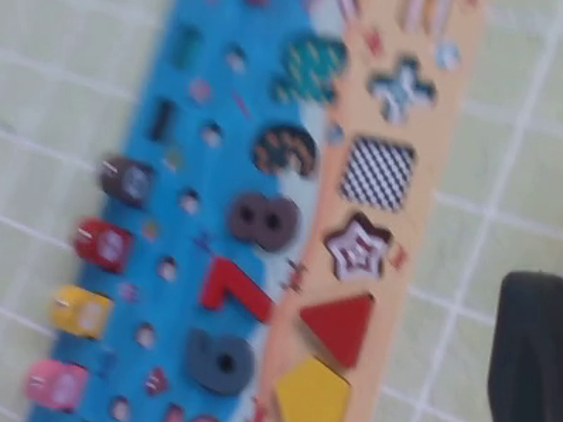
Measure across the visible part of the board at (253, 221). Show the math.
Real size: about 17.5 cm
Edge pixels: (98, 177), (411, 267)
Size in the image = sqrt((411 - 98)^2 + (267 - 177)^2) = 326 px
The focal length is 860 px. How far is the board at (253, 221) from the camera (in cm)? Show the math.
Distance = focal length * real size / size in the image = 860 * 17.5 / 326 = 46.2 cm
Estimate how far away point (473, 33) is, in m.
0.443
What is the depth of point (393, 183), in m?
0.435
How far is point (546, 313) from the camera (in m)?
0.099
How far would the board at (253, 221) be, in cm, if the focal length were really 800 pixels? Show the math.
Distance = focal length * real size / size in the image = 800 * 17.5 / 326 = 42.9 cm
